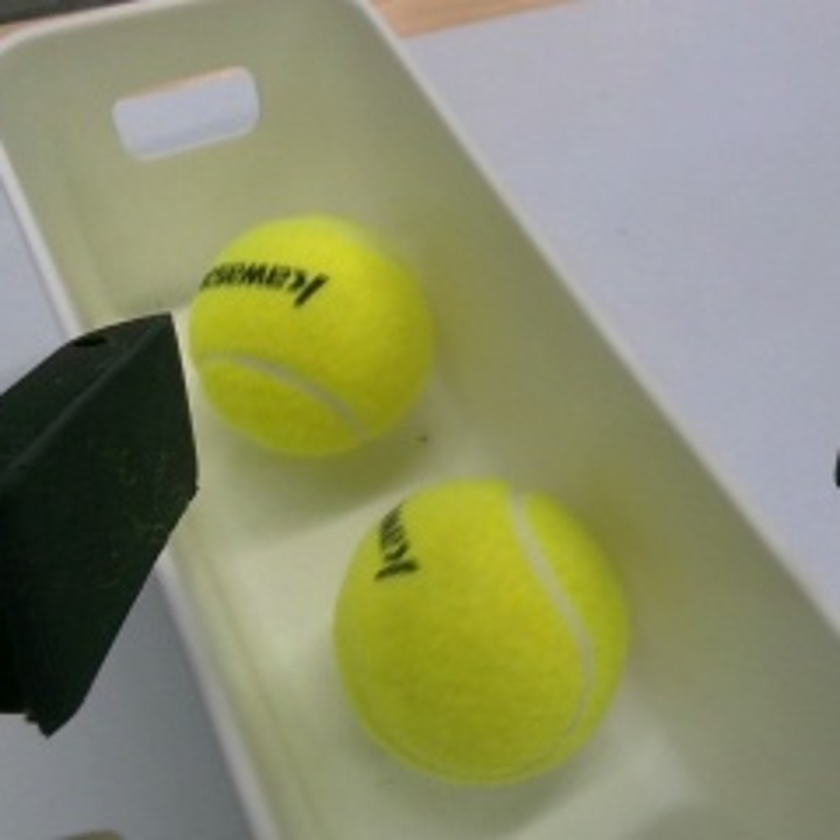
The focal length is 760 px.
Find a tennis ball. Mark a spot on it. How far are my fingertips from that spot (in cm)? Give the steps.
Where the fingertips would meet: pixel (502, 387), depth ≈ 10.8 cm
Tennis ball: pixel (481, 621), depth ≈ 15.6 cm
Forward = object depth - fingertip depth = 15.6 - 10.8 = 4.8 cm
Right of the fingertips ≈ -0.2 cm
Down from the fingertips ≈ 4.6 cm
Total distance = √(forward² + right² + down²) = √(4.8² + (-0.2)² + 4.6²) = 6.7 cm
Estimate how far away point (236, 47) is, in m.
0.21
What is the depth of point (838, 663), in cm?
13.0
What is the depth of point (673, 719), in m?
0.20
